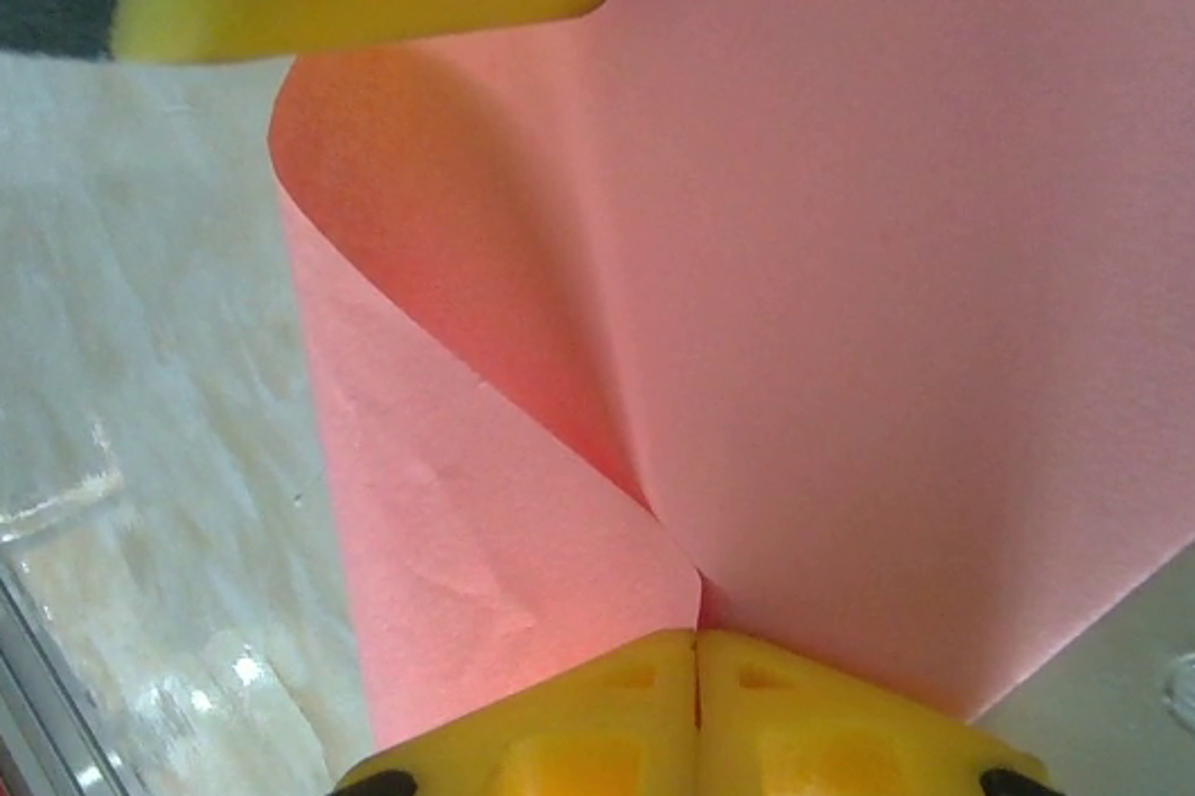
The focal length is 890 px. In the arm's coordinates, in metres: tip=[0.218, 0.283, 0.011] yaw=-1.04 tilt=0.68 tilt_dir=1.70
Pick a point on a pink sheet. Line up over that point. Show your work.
Pink sheet: pixel (945, 231)
Where the gripper would land: (705, 669)
Gap right in the image ≈ 0.024 m
Gap up in the image ≈ 0.047 m
Image right, in the arm's axes = (cos(yaw), sin(yaw)) = (cos(-1.04), sin(-1.04)) = (0.506, -0.862)
Image up, in the arm's axes = (-sin(yaw), cos(yaw)) = (0.862, 0.506)
Move = gap right × image right + gap up × image up = 0.024 × (0.506, -0.862) + 0.047 × (0.862, 0.506) = (0.053, 0.003) m
Target = tip + move = (0.218, 0.283) + (0.053, 0.003) = (0.271, 0.286) m
Distance to move = √(0.053² + 0.003²) = 0.053 m
Lined up to begin with (within 0.02 m)? 0.053 ≥ 0.02, so no
